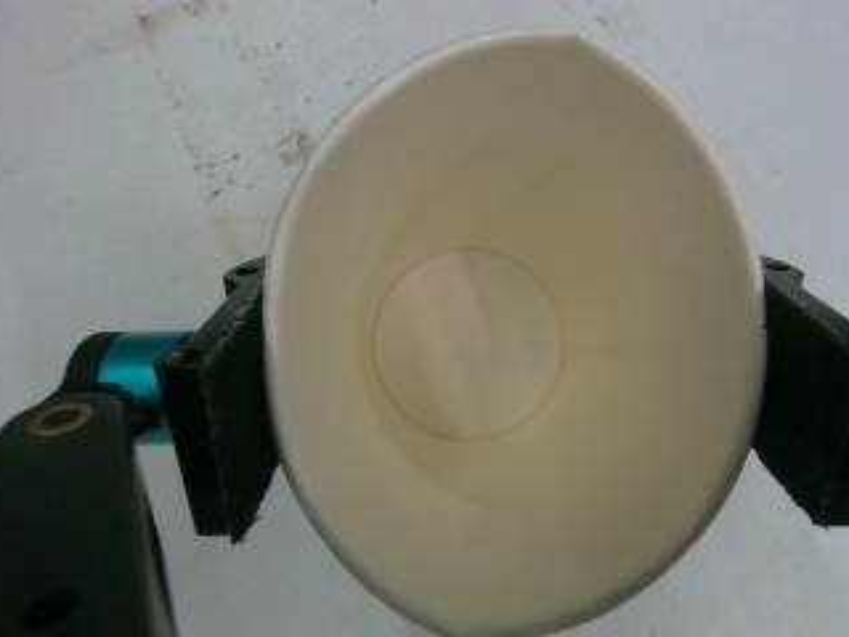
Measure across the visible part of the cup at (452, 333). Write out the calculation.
True size ≈ 7.5 cm
Opposite edges: (266, 333), (762, 333)
Size in pixels = 762 − 266 = 496 px
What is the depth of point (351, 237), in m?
0.098
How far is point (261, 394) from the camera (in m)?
0.083
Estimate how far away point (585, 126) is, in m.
0.095
